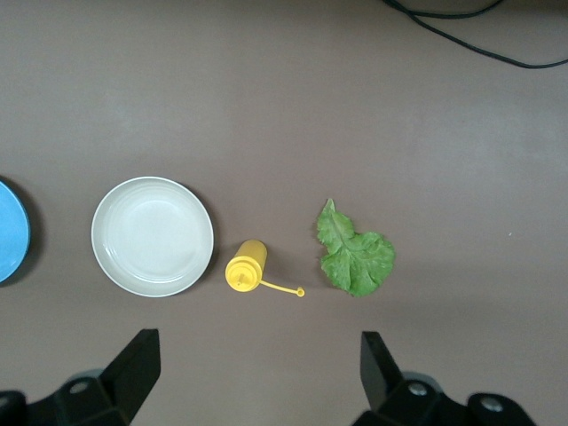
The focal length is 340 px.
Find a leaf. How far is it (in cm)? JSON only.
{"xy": [357, 253], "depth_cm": 56.5}
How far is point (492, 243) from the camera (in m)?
0.585
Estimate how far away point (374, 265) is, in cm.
57.7
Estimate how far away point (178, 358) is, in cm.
60.7
